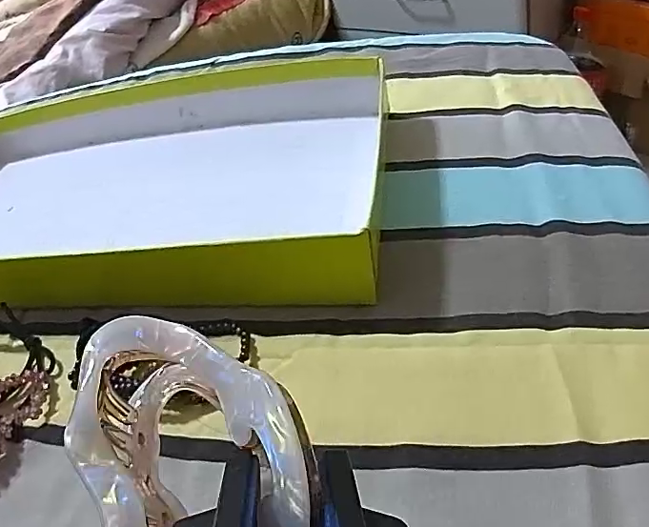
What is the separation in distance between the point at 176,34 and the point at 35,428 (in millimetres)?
826

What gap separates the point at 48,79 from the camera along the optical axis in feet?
2.229

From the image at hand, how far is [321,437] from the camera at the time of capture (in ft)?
0.570

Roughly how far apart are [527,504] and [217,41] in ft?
3.063

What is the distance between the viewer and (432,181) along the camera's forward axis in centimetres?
26.6

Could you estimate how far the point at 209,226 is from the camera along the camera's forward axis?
26.1 centimetres

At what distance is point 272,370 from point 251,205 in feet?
0.321

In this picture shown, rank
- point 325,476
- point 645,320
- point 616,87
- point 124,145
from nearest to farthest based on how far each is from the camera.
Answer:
point 325,476, point 645,320, point 124,145, point 616,87

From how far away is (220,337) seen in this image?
0.211 metres

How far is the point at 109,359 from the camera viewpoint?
126mm

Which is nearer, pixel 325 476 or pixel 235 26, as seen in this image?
pixel 325 476

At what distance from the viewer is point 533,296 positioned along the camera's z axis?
0.203m

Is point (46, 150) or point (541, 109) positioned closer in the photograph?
point (541, 109)

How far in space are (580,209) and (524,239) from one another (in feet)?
0.113

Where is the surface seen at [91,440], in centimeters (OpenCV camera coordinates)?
(-4.9, 3.7, 11.3)

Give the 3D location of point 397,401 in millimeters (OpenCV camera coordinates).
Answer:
(23, 43, 179)

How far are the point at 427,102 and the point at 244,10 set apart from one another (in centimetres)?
75.6

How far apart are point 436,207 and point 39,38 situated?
2.815 feet

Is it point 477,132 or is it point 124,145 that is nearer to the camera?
point 477,132

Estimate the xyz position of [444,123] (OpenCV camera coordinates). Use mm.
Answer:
(65, -76, 305)

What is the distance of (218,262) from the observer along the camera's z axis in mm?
207

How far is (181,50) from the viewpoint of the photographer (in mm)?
889

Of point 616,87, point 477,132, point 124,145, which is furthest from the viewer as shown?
point 616,87
